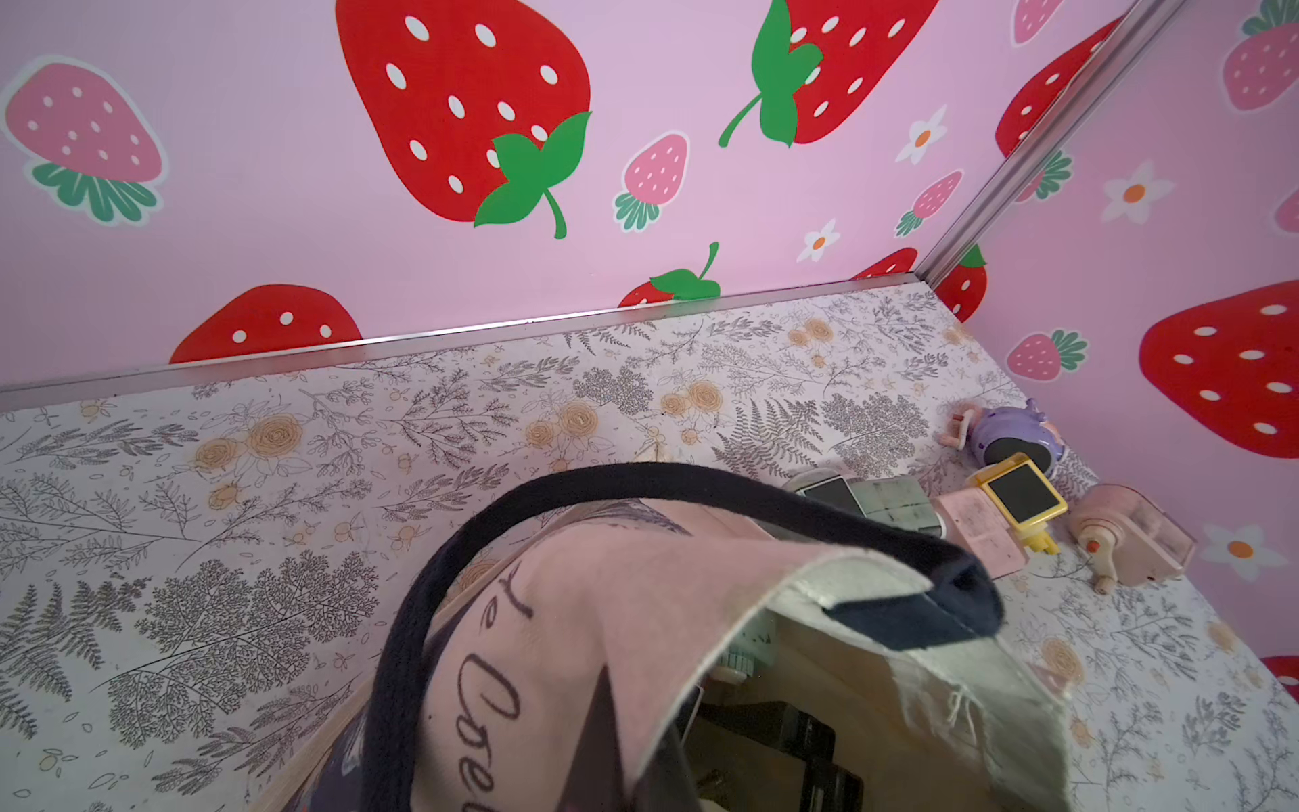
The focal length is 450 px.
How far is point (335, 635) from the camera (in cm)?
31.6
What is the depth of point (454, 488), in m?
0.387
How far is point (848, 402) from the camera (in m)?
0.530
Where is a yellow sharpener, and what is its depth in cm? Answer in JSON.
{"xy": [1021, 492], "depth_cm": 42.6}
